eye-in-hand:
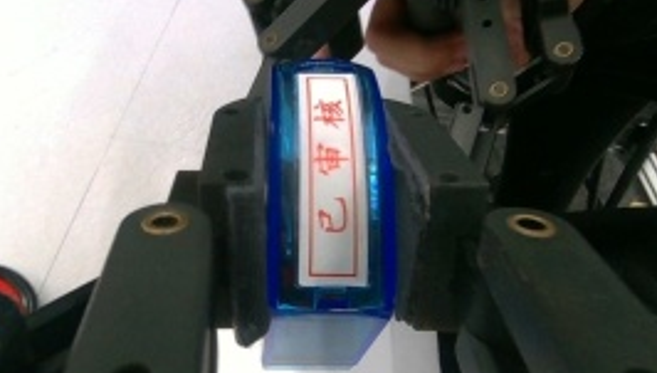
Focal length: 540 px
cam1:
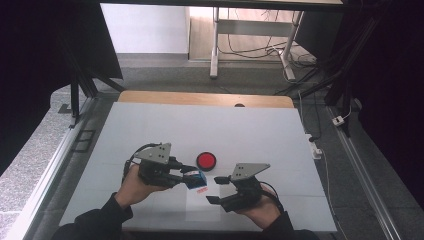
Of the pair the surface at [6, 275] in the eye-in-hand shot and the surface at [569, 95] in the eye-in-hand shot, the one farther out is the surface at [569, 95] in the eye-in-hand shot.
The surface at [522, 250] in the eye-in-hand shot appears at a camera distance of 3 inches.
